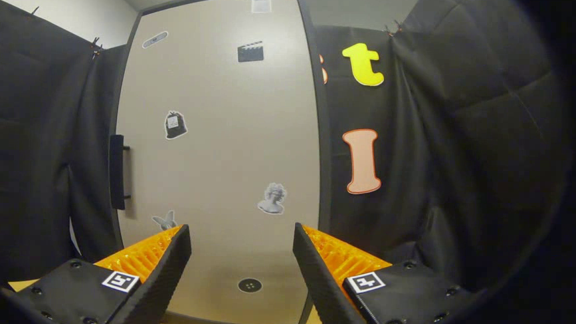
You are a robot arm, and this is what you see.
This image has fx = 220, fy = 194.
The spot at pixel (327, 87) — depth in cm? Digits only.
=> 103.3
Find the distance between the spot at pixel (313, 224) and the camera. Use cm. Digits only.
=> 30.3
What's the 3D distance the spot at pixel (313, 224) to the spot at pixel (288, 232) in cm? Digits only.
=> 3.9
